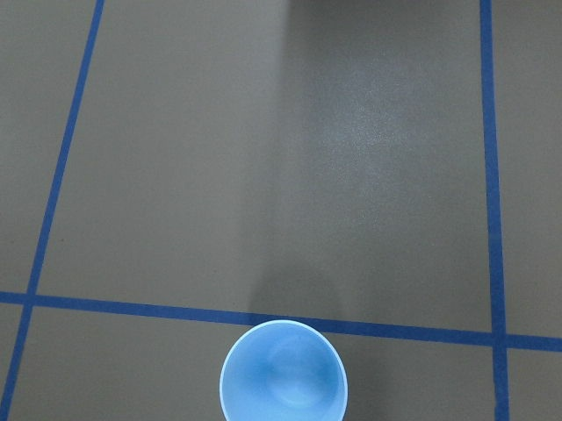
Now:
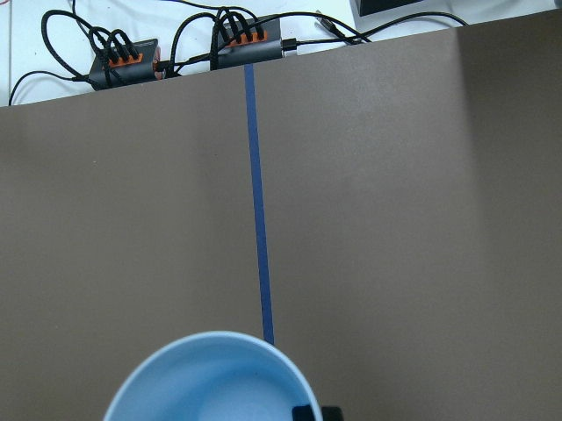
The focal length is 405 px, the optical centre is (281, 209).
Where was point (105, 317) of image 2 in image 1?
out of view
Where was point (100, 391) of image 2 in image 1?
out of view
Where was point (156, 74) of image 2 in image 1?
out of view
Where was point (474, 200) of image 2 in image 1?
[274, 77]
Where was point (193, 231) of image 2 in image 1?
[23, 82]
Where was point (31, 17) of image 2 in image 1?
out of view
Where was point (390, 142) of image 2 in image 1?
[214, 21]
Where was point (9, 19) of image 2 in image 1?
out of view
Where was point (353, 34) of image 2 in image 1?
out of view
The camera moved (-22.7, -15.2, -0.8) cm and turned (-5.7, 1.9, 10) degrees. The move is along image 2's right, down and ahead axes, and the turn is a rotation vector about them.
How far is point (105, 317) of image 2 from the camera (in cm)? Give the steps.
Match in image 1: out of view, so can't triangulate
Depth ≈ 42.7 cm
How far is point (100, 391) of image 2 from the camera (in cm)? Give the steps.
Match in image 1: out of view, so can't triangulate
Depth ≈ 41.7 cm
